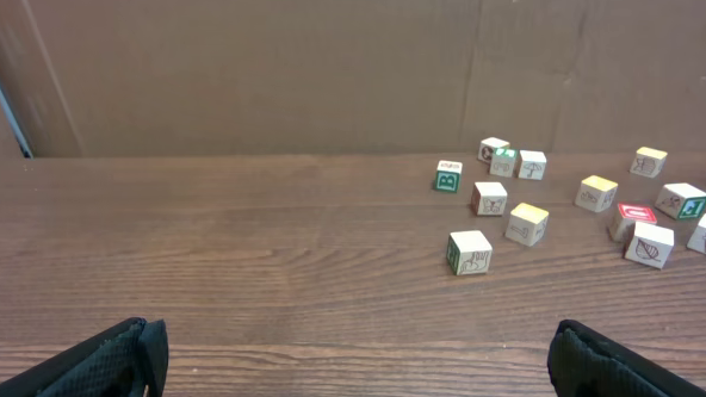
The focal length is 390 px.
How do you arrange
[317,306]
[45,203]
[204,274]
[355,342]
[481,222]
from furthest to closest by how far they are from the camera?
[45,203] > [481,222] > [204,274] > [317,306] > [355,342]

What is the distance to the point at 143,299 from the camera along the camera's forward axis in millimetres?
338

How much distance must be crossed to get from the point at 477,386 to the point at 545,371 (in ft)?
0.17

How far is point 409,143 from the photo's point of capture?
0.62 meters

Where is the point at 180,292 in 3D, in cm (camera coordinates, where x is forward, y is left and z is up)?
(34.7, 15.7, -8.6)

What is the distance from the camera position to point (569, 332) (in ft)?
0.28

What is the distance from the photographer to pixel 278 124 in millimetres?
620

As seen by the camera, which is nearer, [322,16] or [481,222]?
[481,222]

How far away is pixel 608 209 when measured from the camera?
0.47m

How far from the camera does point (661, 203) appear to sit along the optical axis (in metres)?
0.46

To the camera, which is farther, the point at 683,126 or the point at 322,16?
the point at 683,126

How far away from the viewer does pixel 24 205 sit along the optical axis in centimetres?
48.7

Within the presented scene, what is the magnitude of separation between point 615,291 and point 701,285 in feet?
0.27

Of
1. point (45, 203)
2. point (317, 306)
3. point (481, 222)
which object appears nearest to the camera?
point (317, 306)

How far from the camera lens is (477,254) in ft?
1.16

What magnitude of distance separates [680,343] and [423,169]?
1.130 ft

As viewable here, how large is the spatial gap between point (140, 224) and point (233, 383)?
26.2 cm

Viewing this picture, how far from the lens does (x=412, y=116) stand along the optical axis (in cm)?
60.2

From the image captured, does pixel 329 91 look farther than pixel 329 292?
Yes

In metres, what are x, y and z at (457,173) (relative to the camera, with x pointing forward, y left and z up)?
(0.493, -0.131, 0.031)

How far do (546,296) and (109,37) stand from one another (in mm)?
669

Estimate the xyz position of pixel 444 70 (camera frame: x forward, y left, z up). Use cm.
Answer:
(56.7, -13.2, 18.5)

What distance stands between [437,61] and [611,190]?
280 millimetres
